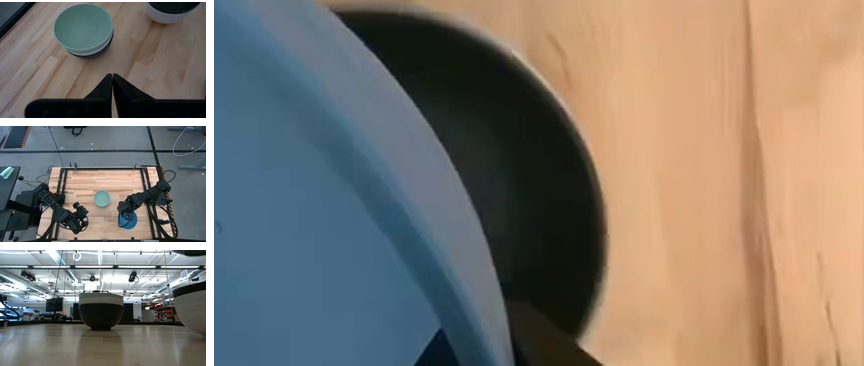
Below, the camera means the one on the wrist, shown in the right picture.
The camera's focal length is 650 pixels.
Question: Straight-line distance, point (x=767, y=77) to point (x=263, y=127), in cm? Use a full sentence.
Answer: A straight line from point (x=767, y=77) to point (x=263, y=127) would be 24.2 cm long.

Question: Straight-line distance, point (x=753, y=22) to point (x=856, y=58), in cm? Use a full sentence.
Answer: A straight line from point (x=753, y=22) to point (x=856, y=58) would be 4.9 cm long.

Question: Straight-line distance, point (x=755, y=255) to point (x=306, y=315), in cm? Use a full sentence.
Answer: A straight line from point (x=755, y=255) to point (x=306, y=315) would be 25.3 cm long.

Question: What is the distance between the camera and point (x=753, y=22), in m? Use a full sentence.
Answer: The distance between the lens and point (x=753, y=22) is 0.290 m.

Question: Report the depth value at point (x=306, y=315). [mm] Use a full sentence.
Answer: Point (x=306, y=315) is at a depth of 122 mm.

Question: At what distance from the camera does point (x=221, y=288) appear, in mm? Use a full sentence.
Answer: The distance between the lens and point (x=221, y=288) is 124 mm.

